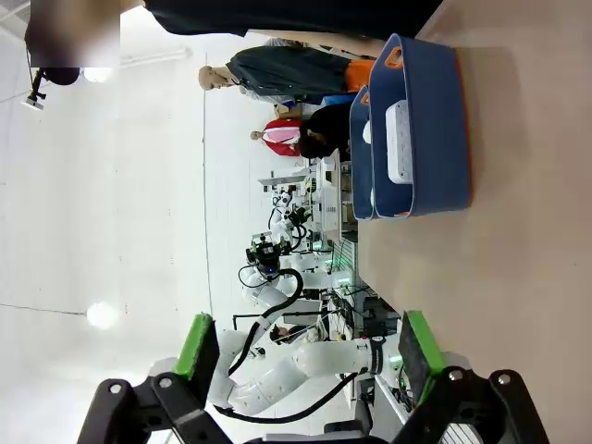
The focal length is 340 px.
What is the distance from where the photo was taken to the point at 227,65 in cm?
192.2

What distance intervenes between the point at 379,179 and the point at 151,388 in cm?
56.8

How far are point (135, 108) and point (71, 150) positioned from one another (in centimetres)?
113.3

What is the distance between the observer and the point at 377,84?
1.944ft

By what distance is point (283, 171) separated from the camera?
5028 millimetres

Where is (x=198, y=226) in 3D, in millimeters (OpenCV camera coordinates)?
(-1450, -34, 4808)

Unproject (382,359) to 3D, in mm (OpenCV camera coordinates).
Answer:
(277, 423, 1006)

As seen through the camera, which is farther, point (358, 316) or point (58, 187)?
point (58, 187)

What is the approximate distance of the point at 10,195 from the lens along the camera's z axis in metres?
3.67

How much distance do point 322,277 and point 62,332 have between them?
4440 mm

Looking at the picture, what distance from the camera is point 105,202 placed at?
427.8cm

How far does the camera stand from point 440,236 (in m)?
0.54

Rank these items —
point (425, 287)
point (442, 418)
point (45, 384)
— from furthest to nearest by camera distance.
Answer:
point (45, 384)
point (425, 287)
point (442, 418)

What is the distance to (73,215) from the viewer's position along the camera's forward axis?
4105 mm

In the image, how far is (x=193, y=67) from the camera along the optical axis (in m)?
4.38

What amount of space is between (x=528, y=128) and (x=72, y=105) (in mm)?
5350

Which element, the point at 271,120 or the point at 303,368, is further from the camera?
the point at 271,120

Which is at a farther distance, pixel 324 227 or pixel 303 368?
pixel 324 227

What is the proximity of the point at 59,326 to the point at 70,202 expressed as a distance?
1.92 metres

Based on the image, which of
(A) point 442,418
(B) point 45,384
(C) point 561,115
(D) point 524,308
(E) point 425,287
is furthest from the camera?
(B) point 45,384

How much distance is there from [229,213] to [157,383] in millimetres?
4917

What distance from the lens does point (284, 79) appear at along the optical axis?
1890 mm

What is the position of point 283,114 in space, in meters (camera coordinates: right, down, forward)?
(-0.193, -1.664, 4.697)
